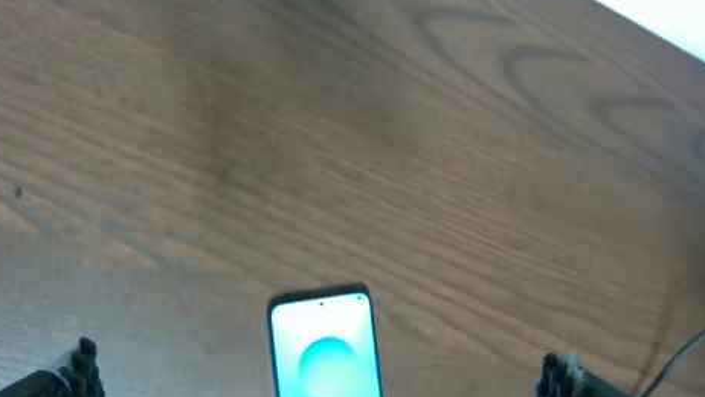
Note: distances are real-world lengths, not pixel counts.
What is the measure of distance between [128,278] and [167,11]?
0.594ft

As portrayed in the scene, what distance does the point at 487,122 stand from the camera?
0.425m

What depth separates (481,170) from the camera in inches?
16.37

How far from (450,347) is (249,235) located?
0.583ft

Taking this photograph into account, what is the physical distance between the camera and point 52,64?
30.2 cm

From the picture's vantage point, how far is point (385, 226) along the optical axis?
0.375 m

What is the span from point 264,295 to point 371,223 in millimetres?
95

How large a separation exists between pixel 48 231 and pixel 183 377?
0.404ft

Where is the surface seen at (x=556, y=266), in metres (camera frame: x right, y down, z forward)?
(0.174, 0.059, 0.433)

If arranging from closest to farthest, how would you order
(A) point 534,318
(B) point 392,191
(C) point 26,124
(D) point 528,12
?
1. (C) point 26,124
2. (B) point 392,191
3. (A) point 534,318
4. (D) point 528,12

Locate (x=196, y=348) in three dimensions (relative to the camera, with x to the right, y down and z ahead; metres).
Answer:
(-0.101, 0.097, 0.311)

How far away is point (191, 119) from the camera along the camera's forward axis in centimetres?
33.0

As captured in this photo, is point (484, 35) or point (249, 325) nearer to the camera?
point (249, 325)

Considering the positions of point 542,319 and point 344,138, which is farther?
point 542,319

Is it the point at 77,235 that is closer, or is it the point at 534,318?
the point at 77,235

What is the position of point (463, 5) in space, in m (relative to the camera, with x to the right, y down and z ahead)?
(0.093, -0.164, 0.431)

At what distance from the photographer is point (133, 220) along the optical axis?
0.307 m

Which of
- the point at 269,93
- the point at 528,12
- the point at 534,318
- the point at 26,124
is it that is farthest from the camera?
the point at 528,12

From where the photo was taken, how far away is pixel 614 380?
441 millimetres

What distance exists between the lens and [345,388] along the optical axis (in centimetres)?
33.6

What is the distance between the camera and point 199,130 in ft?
1.086

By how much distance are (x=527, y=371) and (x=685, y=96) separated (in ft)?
1.106

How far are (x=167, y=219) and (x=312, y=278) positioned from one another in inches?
4.18
